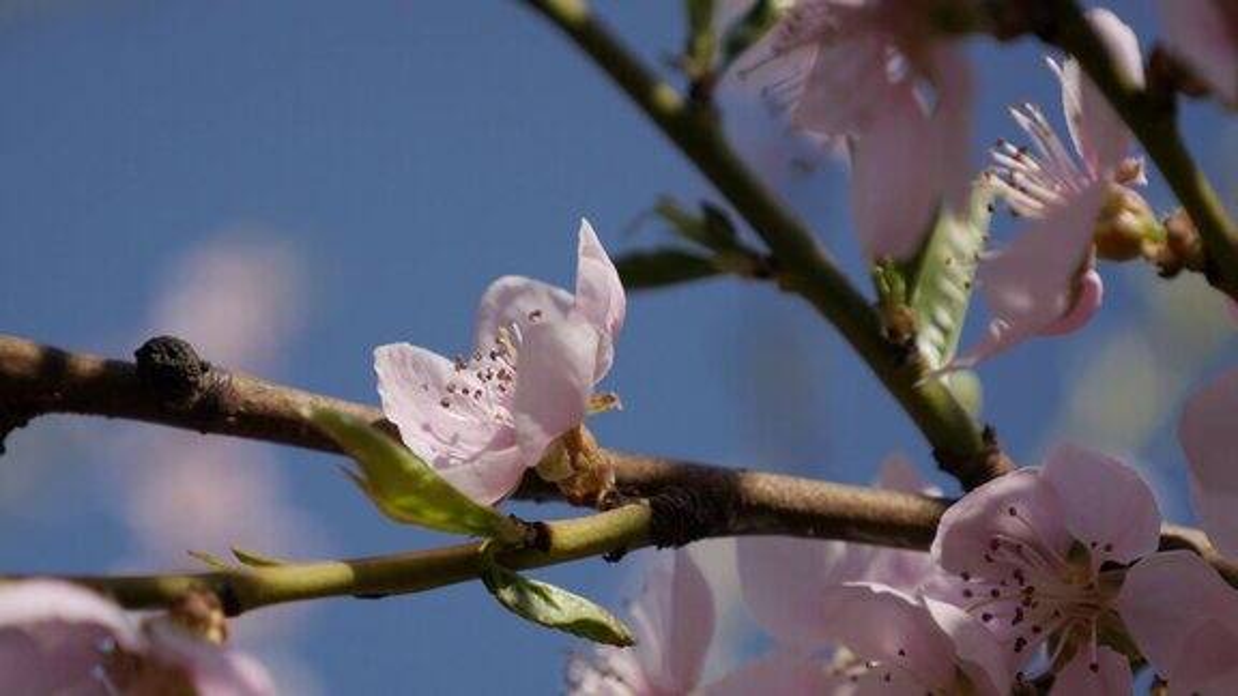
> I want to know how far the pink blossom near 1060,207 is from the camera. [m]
0.301 meters
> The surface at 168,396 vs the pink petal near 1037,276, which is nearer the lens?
The pink petal near 1037,276
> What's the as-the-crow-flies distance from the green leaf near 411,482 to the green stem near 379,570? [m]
0.011 meters
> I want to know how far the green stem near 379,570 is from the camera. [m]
0.293 meters
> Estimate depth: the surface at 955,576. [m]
0.353 meters
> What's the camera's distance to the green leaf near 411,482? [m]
0.299 meters
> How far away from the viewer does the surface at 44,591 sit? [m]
0.266 meters
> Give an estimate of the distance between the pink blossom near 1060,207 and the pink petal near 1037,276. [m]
0.020 meters
